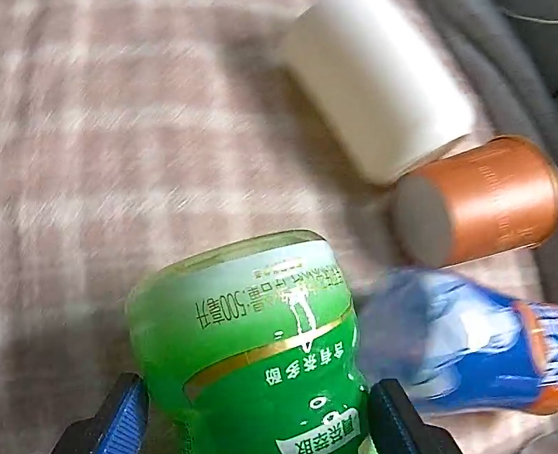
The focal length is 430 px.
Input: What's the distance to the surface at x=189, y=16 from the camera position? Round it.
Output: 25 centimeters
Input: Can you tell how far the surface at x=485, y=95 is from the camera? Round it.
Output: 32 centimeters
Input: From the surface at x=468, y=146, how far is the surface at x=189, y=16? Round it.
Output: 21 centimeters
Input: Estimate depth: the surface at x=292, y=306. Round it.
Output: 10 centimeters
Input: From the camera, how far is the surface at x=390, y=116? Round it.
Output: 20 centimeters
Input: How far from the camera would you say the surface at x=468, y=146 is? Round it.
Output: 30 centimeters
